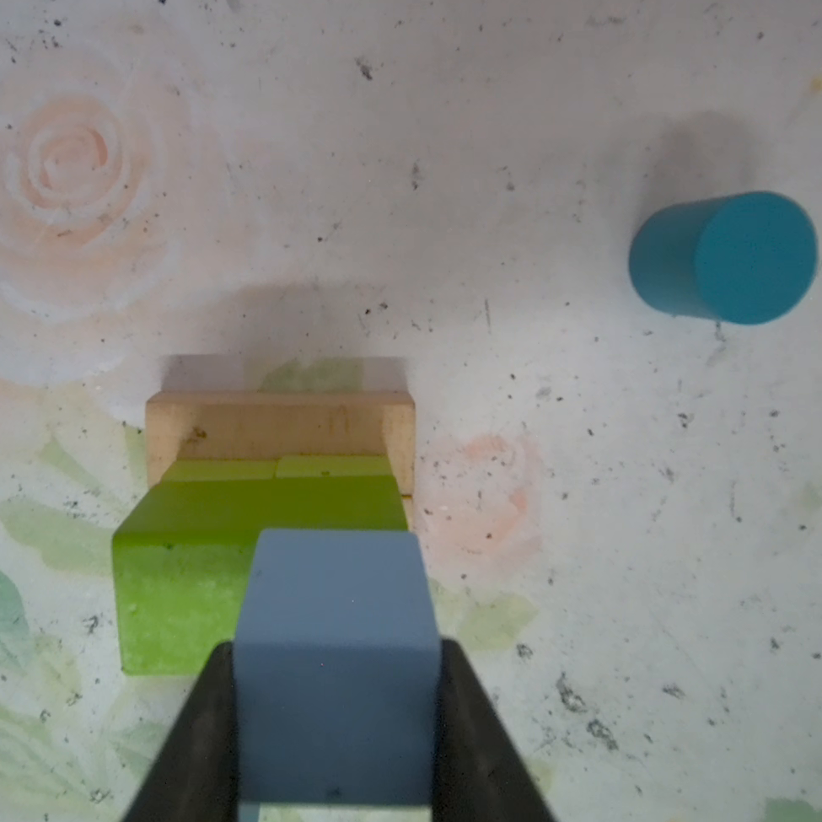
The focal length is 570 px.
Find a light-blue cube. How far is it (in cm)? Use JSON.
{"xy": [336, 604], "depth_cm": 9.0}
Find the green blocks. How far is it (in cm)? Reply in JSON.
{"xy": [182, 584], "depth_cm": 11.4}
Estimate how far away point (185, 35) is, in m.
0.157
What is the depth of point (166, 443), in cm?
15.8
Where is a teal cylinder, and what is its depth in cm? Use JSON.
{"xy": [726, 258], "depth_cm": 13.5}
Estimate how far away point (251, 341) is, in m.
0.168
